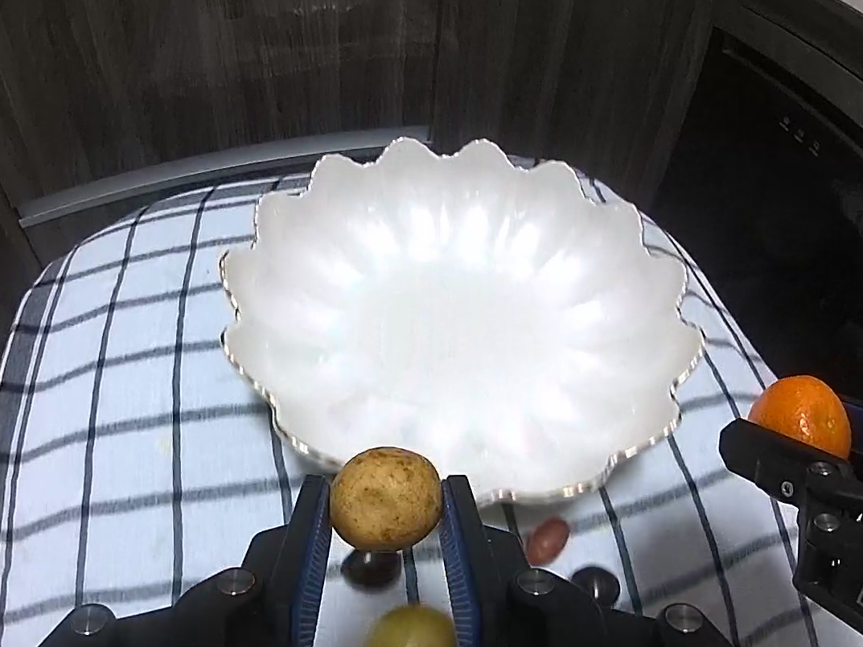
Query: Seen from the camera, does the speckled yellow-brown fruit at <386, 498> appear closer or farther than the checked cloth at <107, 380>?
Result: closer
Query: To be at the speckled yellow-brown fruit at <386, 498>, must the white scalloped bowl at <462, 315> go farther from the camera or closer to it?
Result: closer
Query: Is the speckled yellow-brown fruit at <386, 498> less than 4 cm in width? Yes or no?
Result: yes
Query: The checked cloth at <107, 380> is where the white scalloped bowl at <462, 315> has to end up. Which way does it move, left or right?
Result: left
Query: In the picture, would the reddish fruit at <550, 537> be moved right or left to get to the checked cloth at <107, 380>?
Result: left
